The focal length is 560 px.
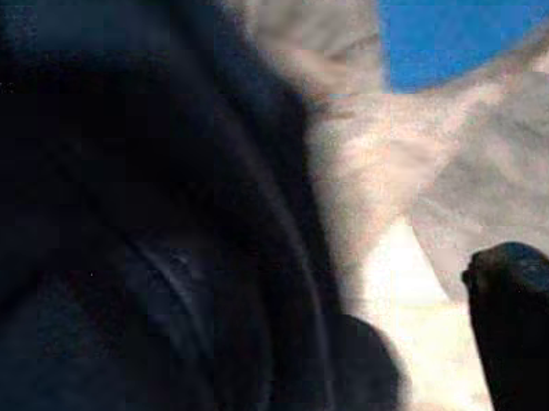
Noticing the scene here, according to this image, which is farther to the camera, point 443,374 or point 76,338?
point 443,374

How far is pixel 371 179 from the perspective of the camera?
94.0 cm

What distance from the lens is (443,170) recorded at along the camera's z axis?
3.017ft

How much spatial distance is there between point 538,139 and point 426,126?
186 millimetres

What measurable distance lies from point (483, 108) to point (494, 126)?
0.046 m

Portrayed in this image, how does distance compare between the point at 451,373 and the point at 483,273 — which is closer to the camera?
the point at 483,273

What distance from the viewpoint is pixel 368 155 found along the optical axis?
0.972 m

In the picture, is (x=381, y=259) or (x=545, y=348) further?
(x=381, y=259)

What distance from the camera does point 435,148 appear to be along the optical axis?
95.0cm

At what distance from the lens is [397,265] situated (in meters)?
0.838

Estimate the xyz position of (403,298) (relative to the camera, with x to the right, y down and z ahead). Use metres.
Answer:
(0.189, 0.137, 0.805)

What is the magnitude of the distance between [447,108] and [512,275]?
3.190ft

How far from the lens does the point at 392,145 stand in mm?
974

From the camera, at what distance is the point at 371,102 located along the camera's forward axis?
104.4 centimetres

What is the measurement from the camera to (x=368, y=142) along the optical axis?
3.245 feet

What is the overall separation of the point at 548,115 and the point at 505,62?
0.149 meters

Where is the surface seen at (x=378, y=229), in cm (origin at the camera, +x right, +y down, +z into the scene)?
(16.6, 3.9, 88.2)
